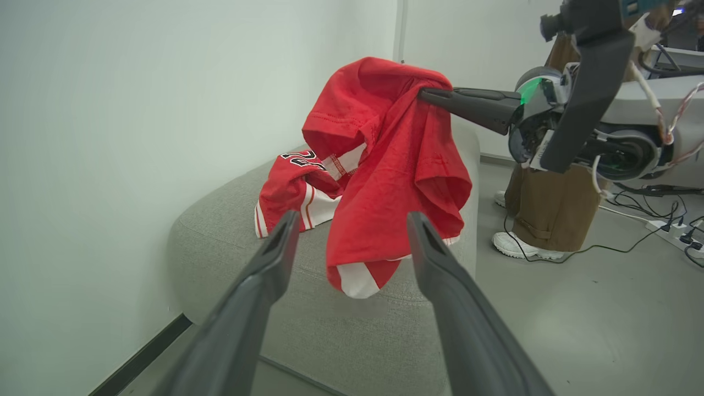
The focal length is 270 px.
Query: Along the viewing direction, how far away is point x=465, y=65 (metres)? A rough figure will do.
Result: approximately 1.2 metres
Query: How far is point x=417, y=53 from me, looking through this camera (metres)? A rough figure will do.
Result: approximately 1.3 metres
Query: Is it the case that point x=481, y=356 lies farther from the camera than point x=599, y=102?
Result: no
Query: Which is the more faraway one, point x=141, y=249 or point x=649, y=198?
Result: point x=649, y=198
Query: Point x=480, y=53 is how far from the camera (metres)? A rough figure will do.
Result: approximately 1.2 metres
